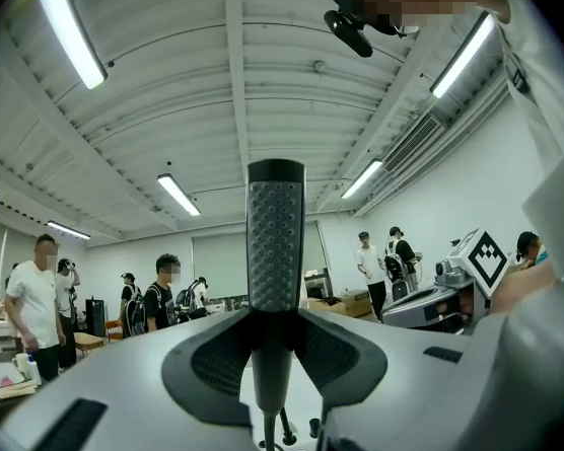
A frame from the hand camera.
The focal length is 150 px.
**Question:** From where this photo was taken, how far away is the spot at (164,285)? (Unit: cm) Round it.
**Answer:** It's 110 centimetres away.

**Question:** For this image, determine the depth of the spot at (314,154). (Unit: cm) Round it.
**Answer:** Estimated at 221 centimetres.

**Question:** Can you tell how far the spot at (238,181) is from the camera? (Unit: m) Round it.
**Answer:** It's roughly 2.47 metres from the lens.

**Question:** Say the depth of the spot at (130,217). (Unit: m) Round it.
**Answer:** Depth: 2.39 metres.

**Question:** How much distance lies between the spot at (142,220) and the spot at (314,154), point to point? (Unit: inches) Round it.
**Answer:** About 147 inches apart.

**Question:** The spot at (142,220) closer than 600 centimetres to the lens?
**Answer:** Yes.

